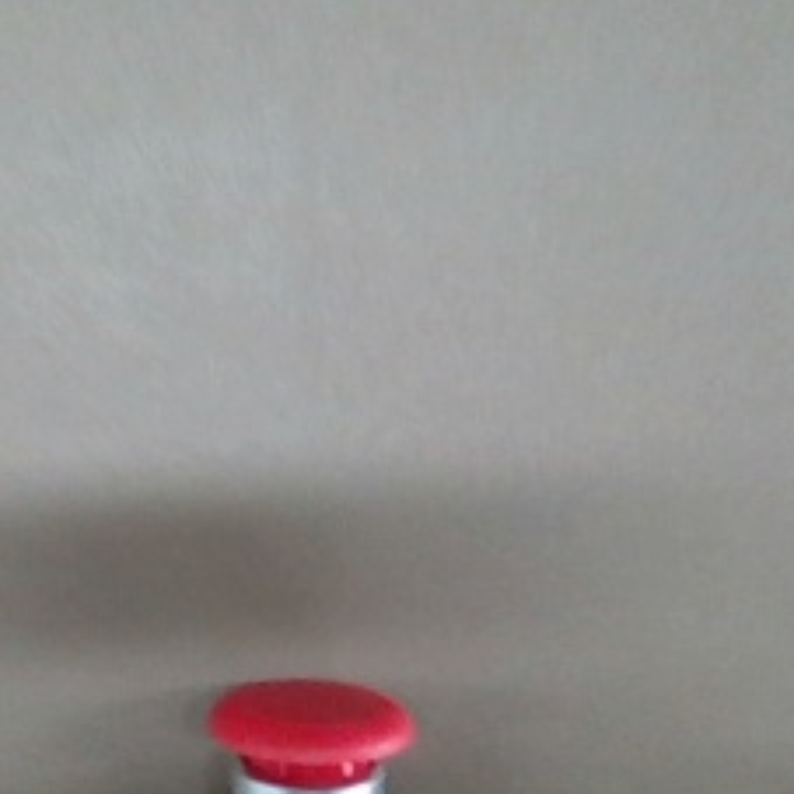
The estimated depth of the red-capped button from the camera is 255 mm.
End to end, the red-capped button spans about 40 mm.
